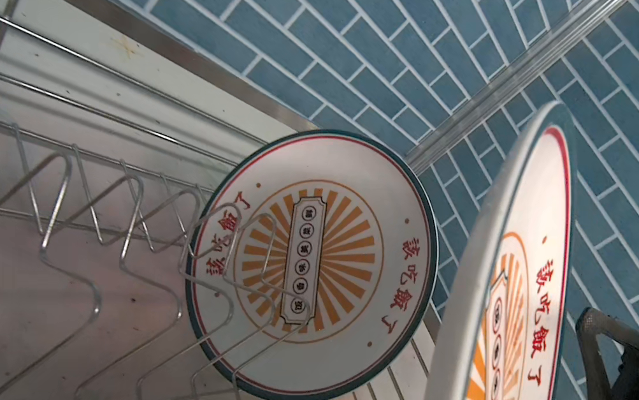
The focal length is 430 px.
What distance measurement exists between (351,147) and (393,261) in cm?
8.4

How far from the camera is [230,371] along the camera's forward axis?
0.942ft

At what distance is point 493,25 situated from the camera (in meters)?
0.685

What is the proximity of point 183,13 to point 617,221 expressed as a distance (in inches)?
25.23

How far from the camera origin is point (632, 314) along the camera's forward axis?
54.3 centimetres

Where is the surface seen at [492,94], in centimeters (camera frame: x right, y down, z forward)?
(31.9, -17.8, 77.3)

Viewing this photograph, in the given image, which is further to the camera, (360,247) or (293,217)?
(293,217)

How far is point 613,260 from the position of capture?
1.905 ft

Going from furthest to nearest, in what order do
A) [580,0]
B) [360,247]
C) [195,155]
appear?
[580,0]
[195,155]
[360,247]

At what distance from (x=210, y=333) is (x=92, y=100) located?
216 millimetres

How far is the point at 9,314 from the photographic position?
0.258 metres

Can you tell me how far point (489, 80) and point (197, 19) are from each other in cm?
48.7

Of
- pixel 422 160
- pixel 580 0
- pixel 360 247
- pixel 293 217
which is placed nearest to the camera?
pixel 360 247

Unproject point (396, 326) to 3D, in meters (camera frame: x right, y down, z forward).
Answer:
(0.049, 0.076, 0.263)

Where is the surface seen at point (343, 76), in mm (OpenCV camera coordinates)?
(42, -165, 679)

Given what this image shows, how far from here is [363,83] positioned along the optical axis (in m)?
0.702

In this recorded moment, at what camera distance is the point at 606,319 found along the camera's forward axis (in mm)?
220

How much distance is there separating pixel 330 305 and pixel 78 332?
0.144 metres

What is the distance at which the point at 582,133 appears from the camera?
666 mm

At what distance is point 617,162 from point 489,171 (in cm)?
21.4

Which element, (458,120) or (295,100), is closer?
(295,100)

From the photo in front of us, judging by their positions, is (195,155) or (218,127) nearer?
(195,155)

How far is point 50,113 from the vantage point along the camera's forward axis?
1.215 ft
